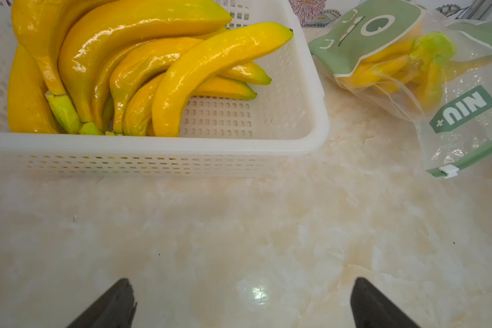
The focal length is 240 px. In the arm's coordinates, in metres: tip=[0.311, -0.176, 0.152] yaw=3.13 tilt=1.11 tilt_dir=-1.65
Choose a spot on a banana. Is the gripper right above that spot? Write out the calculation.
Banana: pixel (381, 61)
Spot straight below the gripper: (222, 321)
Offset right in the image ≈ 0.183 m
Offset up in the image ≈ 0.257 m
Image right, in the arm's axes = (cos(yaw), sin(yaw)) = (cos(3.13), sin(3.13)) = (-1.000, 0.012)
Image up, in the arm's axes = (-sin(yaw), cos(yaw)) = (-0.012, -1.000)
Move = offset right × image right + offset up × image up = 0.183 × (-1.000, 0.012) + 0.257 × (-0.012, -1.000) = (-0.186, -0.255) m
Goal = tip + move = (0.311, -0.176) + (-0.186, -0.255) = (0.125, -0.431) m
Distance to move = √((-0.186)² + (-0.255)²) = 0.316 m
Lined up (within 0.02 m)? 0.316 ≥ 0.02, so no
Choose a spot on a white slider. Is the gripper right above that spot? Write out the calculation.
White slider: pixel (448, 170)
Spot straight below the gripper: (222, 321)
Offset right in the image ≈ 0.237 m
Offset up in the image ≈ 0.128 m
Image right, in the arm's axes = (cos(yaw), sin(yaw)) = (cos(3.13), sin(3.13)) = (-1.000, 0.012)
Image up, in the arm's axes = (-sin(yaw), cos(yaw)) = (-0.012, -1.000)
Move = offset right × image right + offset up × image up = 0.237 × (-1.000, 0.012) + 0.128 × (-0.012, -1.000) = (-0.239, -0.125) m
Goal = tip + move = (0.311, -0.176) + (-0.239, -0.125) = (0.072, -0.301) m
Distance to move = √((-0.239)² + (-0.125)²) = 0.270 m
Lined up (within 0.02 m)? 0.270 ≥ 0.02, so no
